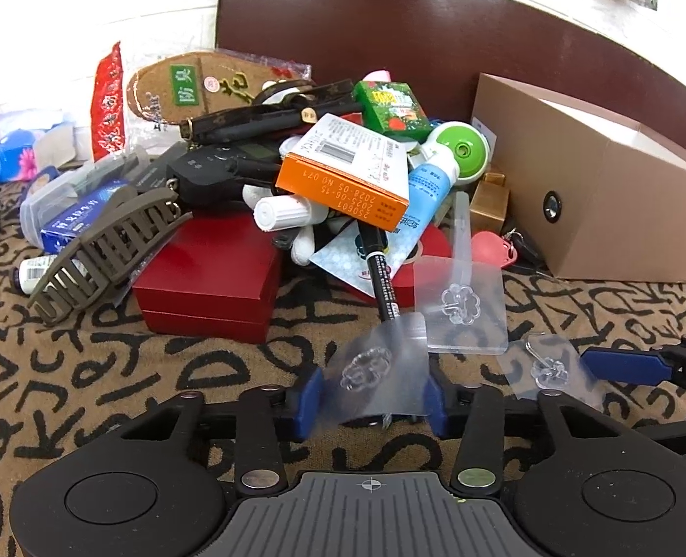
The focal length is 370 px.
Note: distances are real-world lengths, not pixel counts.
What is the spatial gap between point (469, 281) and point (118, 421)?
0.640 ft

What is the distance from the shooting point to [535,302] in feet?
0.73

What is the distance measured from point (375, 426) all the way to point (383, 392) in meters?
0.03

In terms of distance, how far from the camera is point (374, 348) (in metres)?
0.14

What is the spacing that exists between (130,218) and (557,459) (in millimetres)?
209

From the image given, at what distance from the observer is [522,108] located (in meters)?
0.29

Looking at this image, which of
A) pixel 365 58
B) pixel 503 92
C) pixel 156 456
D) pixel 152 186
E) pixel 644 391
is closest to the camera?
pixel 156 456

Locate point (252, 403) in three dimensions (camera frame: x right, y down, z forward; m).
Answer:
(-0.024, 0.033, 0.091)

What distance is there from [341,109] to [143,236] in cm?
18.7

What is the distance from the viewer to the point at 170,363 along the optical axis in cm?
16.4

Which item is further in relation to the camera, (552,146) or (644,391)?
(552,146)

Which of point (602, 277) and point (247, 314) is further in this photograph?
point (602, 277)

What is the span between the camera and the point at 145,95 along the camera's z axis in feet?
0.75

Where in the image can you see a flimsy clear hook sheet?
(377, 372)

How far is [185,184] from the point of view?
0.644 ft

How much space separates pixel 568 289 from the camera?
242mm

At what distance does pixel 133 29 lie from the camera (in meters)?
0.34

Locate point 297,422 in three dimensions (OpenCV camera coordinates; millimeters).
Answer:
(-13, 39, 93)
